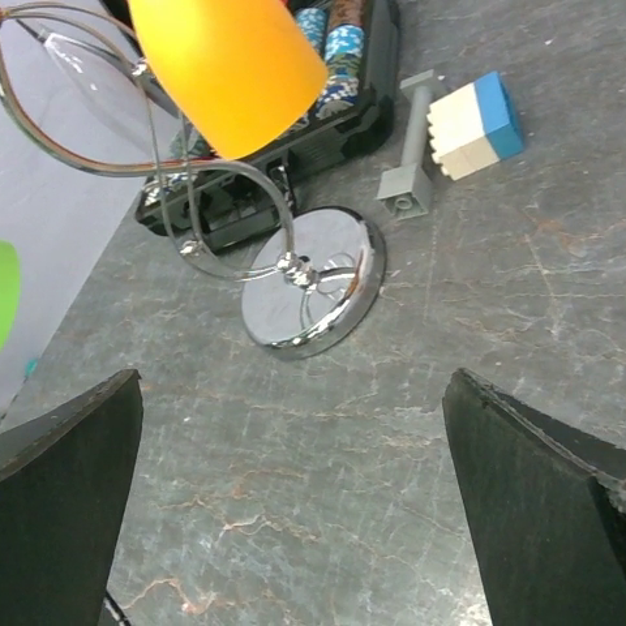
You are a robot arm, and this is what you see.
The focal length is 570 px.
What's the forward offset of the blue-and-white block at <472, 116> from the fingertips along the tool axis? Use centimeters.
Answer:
around 30.9 centimeters
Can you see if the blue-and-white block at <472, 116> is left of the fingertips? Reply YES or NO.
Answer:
NO
